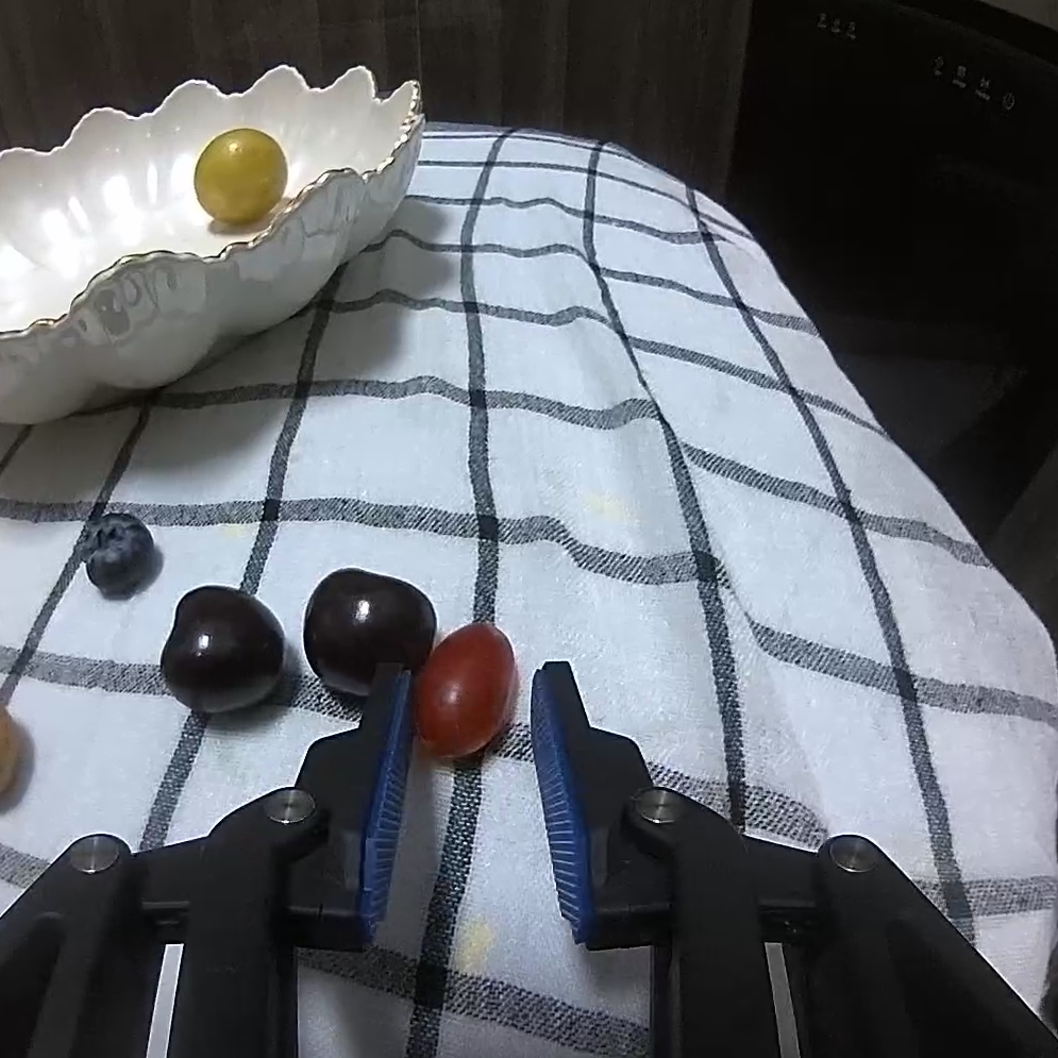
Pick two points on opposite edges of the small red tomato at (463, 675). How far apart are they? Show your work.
True size ≈ 2.6 cm
Opposite edges: (463, 627), (463, 756)
Size in pixels = 756 − 627 = 129 px
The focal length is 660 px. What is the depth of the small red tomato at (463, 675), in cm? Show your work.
Distance from the camera = focal length × true size ÷ size in pixels = 660 × 2.6 ÷ 129 = 13.3 cm
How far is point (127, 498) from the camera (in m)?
0.18
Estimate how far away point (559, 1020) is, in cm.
8.9
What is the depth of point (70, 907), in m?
0.05
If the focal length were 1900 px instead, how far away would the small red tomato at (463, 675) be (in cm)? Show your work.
Distance from the camera = focal length × true size ÷ size in pixels = 1900 × 2.6 ÷ 129 = 38.3 cm
